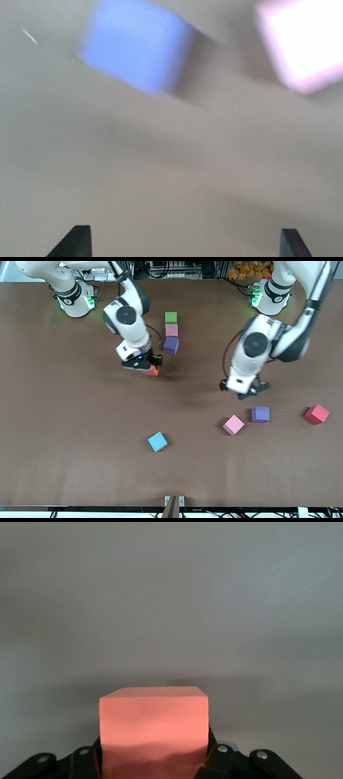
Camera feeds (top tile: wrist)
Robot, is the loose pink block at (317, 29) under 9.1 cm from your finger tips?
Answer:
no
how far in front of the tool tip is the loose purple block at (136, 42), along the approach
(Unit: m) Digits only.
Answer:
0.078
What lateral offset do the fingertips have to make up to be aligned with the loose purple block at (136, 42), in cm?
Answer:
left by 4.0
